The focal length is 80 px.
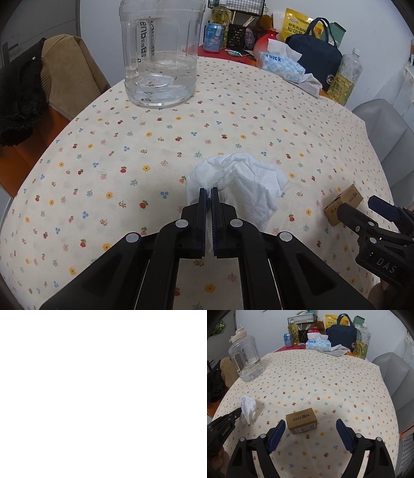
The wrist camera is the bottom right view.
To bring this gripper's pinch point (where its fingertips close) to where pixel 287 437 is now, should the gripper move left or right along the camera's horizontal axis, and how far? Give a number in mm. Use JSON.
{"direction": "left", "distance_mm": 43}

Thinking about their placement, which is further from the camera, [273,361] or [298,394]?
[273,361]

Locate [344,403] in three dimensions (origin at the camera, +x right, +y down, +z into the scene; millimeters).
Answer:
(78, 11, 171)

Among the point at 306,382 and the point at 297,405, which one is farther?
the point at 306,382

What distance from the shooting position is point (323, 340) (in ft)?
1.141

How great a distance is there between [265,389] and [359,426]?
0.264m

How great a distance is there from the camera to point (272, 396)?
19.1 cm

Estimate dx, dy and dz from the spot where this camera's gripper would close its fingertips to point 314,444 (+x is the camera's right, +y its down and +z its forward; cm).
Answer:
(0.6, 4.3, -0.9)

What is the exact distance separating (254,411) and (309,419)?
119 mm

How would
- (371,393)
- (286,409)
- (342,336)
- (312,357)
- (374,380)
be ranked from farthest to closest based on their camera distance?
(342,336) > (312,357) > (374,380) > (371,393) > (286,409)

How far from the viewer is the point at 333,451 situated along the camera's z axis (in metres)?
0.110

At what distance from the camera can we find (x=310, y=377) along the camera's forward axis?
8.95 inches

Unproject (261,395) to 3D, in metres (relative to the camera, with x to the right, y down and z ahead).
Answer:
(-0.138, -0.008, 0.194)

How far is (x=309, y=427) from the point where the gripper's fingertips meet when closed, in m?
0.012

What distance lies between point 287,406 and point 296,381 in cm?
8.3

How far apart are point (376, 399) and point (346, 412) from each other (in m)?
0.123

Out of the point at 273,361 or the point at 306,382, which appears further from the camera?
the point at 273,361

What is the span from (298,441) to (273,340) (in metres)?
1.128

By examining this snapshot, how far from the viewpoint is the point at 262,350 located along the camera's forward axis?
865 millimetres

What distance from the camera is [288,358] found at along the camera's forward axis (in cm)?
33.4

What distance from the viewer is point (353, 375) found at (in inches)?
9.45

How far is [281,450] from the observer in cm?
11.2

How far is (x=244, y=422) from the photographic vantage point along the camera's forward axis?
0.445 ft

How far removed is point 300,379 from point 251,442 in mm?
199

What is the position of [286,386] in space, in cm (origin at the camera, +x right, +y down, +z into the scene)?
(-6.6, -3.5, 21.2)

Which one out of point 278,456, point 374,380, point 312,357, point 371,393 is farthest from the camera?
point 312,357

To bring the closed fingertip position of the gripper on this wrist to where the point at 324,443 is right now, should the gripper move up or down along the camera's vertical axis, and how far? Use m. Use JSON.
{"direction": "down", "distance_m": 0.042}
